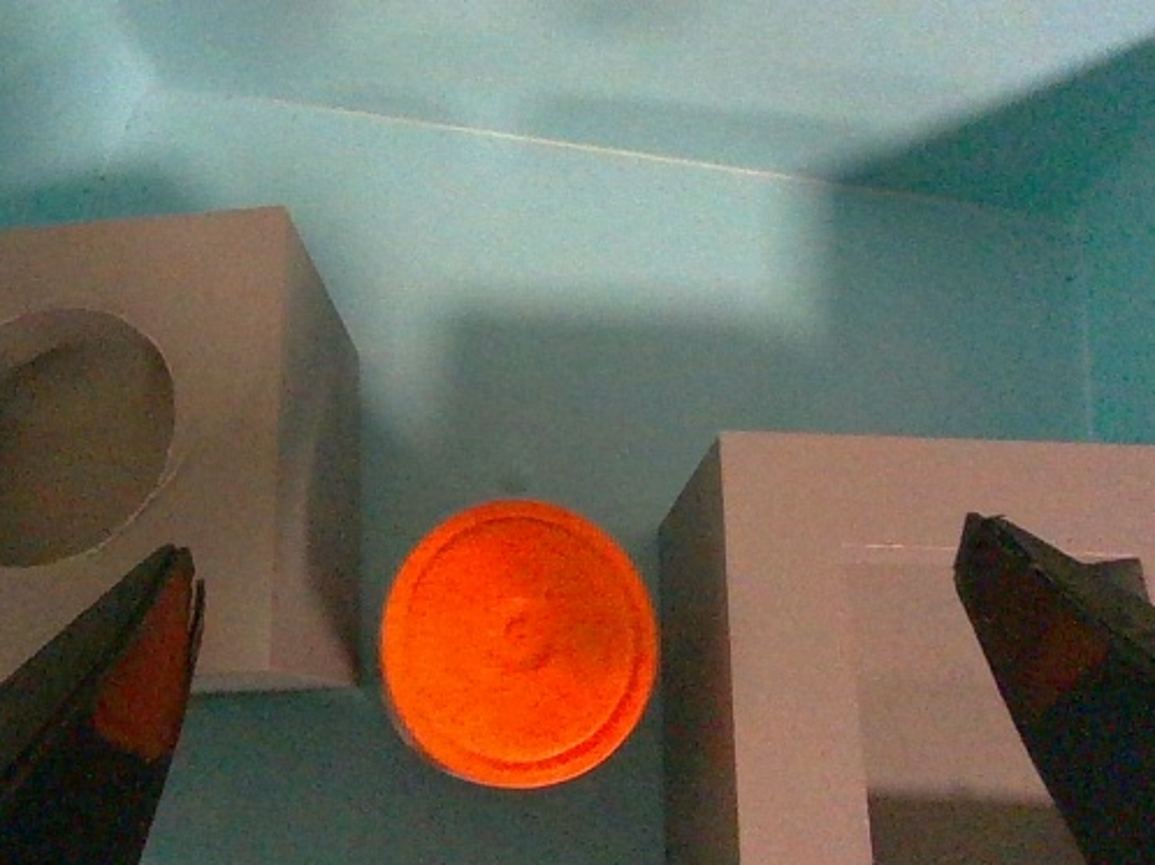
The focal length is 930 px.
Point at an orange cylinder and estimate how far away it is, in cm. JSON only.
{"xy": [522, 641], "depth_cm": 15.9}
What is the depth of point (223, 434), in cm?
17.4
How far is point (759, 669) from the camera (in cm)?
15.2
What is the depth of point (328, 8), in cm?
26.4
